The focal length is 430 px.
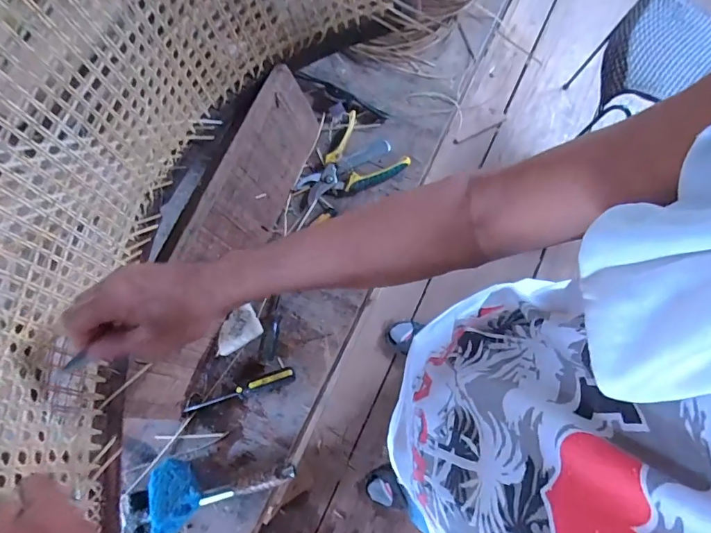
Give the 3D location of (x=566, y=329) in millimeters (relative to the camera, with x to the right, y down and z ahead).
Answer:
(131, 39, 266)

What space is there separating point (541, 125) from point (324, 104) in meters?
1.04

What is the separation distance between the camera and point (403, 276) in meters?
0.38

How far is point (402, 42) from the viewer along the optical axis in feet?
2.53

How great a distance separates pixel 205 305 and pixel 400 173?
45.9 cm

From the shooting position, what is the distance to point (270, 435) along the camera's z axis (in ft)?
2.04

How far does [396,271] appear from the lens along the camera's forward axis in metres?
0.38

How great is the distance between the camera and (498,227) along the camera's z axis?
335mm

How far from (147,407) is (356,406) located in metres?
0.84

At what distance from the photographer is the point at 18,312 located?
371 mm

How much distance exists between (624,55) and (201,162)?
1055mm

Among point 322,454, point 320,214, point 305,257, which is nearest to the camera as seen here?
point 305,257

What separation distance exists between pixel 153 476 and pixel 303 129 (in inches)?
21.45

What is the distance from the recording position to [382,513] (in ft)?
3.99

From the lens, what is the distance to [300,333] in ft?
2.17

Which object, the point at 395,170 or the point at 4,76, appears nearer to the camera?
the point at 4,76

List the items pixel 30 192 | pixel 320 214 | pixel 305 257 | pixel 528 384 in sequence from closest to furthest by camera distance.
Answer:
pixel 528 384, pixel 305 257, pixel 30 192, pixel 320 214

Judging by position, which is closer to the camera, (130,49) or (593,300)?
(593,300)

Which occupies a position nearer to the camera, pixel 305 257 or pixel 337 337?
pixel 305 257

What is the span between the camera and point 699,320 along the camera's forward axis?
157 mm

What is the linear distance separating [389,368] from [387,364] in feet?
0.06

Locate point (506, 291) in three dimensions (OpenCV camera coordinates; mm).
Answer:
(159, 27, 452)

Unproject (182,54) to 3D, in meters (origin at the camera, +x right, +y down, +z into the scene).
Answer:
(-0.209, -0.257, 0.519)
